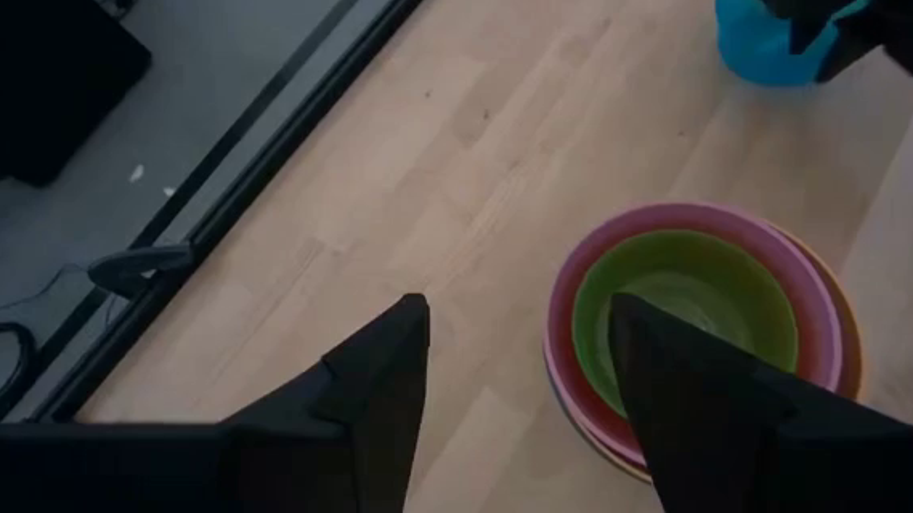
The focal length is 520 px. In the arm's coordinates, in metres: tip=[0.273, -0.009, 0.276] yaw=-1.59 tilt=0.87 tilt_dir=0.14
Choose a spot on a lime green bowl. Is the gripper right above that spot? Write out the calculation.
Lime green bowl: at (676, 266)
Going straight down, the gripper lands at: (568, 455)
Offset right in the picture: about 0.078 m
Offset up in the picture: about 0.103 m
Picture right, in the arm's axes = (cos(yaw), sin(yaw)) = (cos(-1.59), sin(-1.59)) = (-0.019, -1.000)
Picture up, in the arm's axes = (-sin(yaw), cos(yaw)) = (1.000, -0.019)
Move = offset right * picture right + offset up * picture up = 0.078 * (-0.019, -1.000) + 0.103 * (1.000, -0.019) = (0.102, -0.080) m
Goal = tip + move = (0.273, -0.009) + (0.102, -0.080) = (0.375, -0.089) m
Length of the move = sqrt(0.102^2 + (-0.080)^2) = 0.130 m
Lined up (within 0.02 m)? 0.130 >= 0.02, so no
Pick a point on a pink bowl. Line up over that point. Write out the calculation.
Pink bowl: at (745, 231)
Going straight down, the gripper lands at: (568, 455)
Offset right in the picture: about 0.115 m
Offset up in the picture: about 0.110 m
Picture right, in the arm's axes = (cos(yaw), sin(yaw)) = (cos(-1.59), sin(-1.59)) = (-0.019, -1.000)
Picture up, in the arm's axes = (-sin(yaw), cos(yaw)) = (1.000, -0.019)
Move = offset right * picture right + offset up * picture up = 0.115 * (-0.019, -1.000) + 0.110 * (1.000, -0.019) = (0.108, -0.117) m
Goal = tip + move = (0.273, -0.009) + (0.108, -0.117) = (0.381, -0.126) m
Length of the move = sqrt(0.108^2 + (-0.117)^2) = 0.159 m
Lined up before the move (within 0.02 m)? 0.159 >= 0.02, so no
